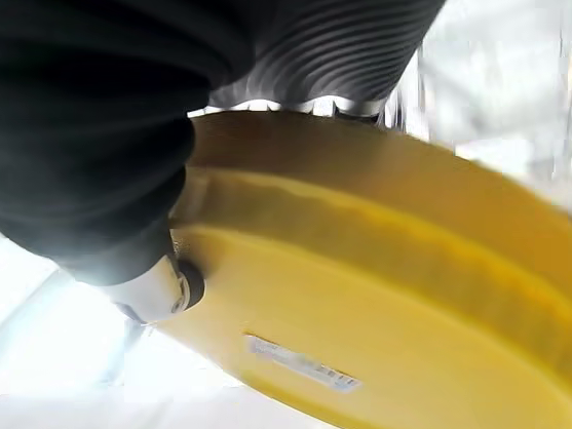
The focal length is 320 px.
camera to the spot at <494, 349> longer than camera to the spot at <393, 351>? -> No
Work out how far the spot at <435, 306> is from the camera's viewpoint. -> About 81 mm.
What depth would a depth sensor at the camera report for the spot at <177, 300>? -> Roughly 102 mm.
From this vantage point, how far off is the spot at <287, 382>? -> Somewhere near 190 mm.
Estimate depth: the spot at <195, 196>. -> About 91 mm from the camera.
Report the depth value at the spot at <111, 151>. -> I'd say 53 mm.
